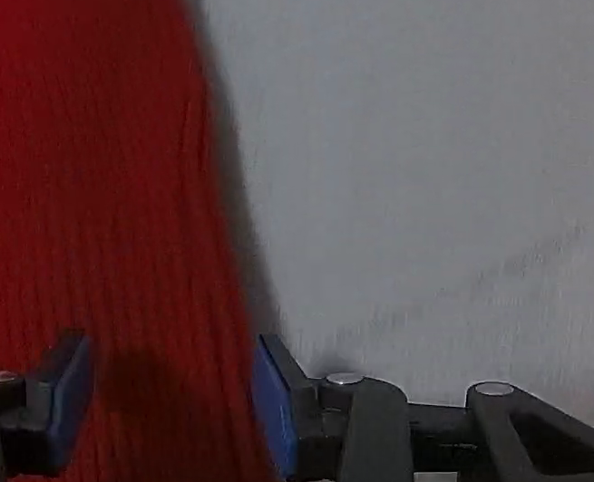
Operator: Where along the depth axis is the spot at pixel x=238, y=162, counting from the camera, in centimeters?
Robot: Roughly 21.8 centimeters
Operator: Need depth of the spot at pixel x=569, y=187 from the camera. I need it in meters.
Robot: Roughly 0.191 meters
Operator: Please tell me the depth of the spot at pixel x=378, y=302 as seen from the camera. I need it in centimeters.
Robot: Roughly 19.3 centimeters
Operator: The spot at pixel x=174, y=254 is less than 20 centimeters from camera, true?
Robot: Yep
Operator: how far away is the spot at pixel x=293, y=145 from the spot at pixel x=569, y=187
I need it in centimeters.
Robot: Roughly 8.8 centimeters
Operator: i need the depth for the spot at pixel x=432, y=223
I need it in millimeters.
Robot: Roughly 197 millimeters
